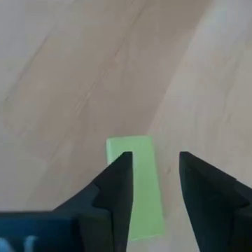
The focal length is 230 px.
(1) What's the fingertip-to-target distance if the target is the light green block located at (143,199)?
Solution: About 5.0 centimeters
